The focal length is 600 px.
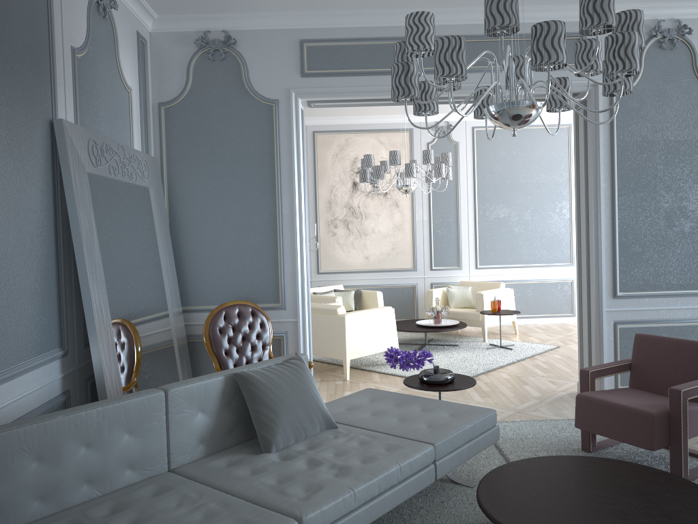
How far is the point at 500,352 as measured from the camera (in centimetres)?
609

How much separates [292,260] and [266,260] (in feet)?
0.57

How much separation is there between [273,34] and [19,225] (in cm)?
238

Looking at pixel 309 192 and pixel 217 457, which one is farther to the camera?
pixel 309 192

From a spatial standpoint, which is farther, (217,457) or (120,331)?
(120,331)

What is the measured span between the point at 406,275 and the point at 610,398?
4.80 meters

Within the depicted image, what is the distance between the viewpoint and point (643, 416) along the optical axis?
9.48 feet

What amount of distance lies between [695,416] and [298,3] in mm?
3304

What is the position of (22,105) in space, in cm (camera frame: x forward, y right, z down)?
(241, -130, -58)

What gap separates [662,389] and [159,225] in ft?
10.2

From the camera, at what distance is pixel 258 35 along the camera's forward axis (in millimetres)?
4132

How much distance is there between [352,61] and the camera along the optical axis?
4.14 metres

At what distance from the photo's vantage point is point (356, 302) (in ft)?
23.8

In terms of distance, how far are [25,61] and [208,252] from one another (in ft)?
6.29

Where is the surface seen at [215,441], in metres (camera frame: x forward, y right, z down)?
(2.49, -0.55, 0.78)

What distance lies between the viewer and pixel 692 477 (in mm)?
2908

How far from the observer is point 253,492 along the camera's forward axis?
2073 mm

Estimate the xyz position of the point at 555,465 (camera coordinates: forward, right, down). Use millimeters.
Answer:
(2564, 875, 908)

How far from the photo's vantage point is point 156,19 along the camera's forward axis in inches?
160

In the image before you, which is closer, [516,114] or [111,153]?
[516,114]

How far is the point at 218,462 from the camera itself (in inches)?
93.3

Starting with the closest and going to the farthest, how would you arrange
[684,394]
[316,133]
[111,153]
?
1. [684,394]
2. [111,153]
3. [316,133]

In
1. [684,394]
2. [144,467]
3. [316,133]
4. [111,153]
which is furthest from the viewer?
[316,133]
